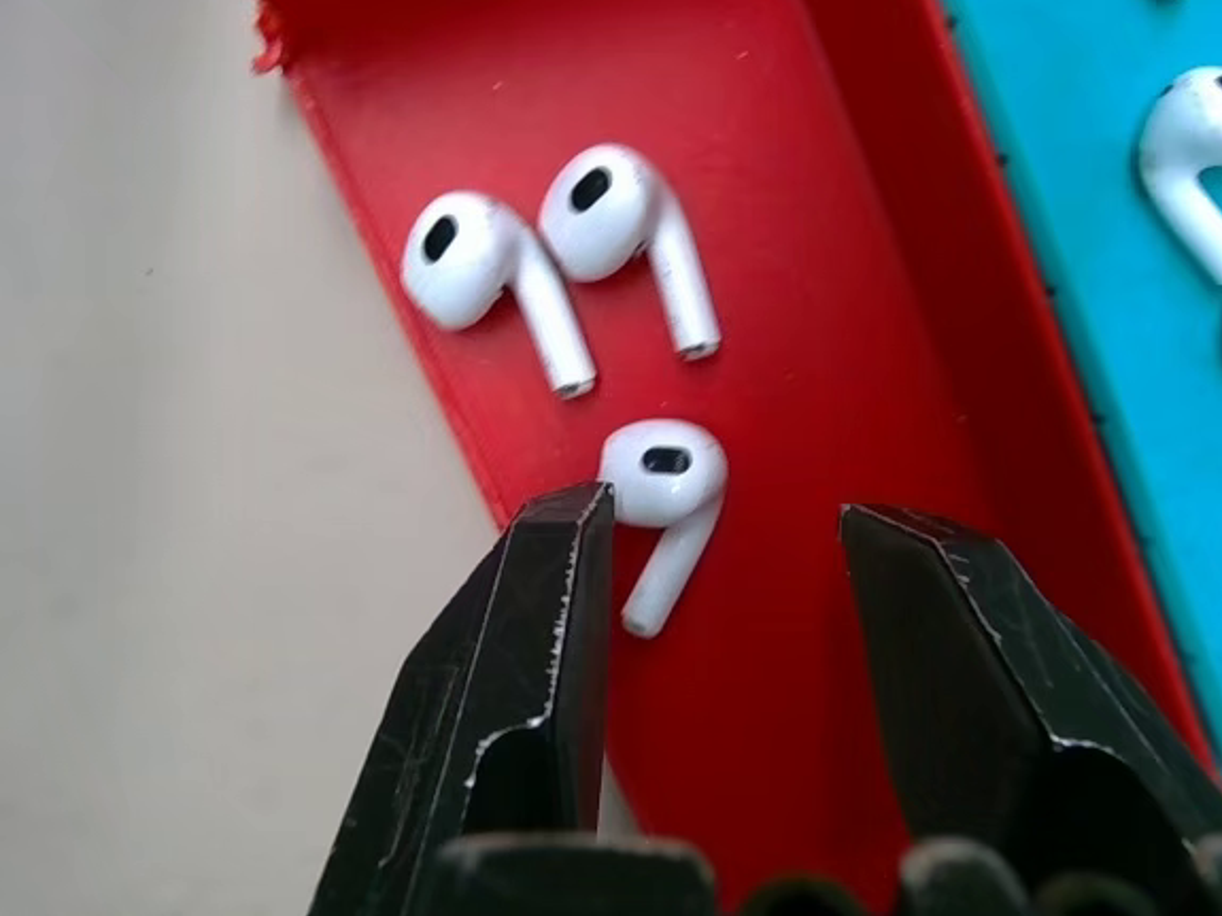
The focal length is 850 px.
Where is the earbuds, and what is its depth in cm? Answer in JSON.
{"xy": [657, 492], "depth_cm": 11.5}
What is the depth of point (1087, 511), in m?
0.104
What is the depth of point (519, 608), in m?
0.070
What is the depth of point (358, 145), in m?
0.118
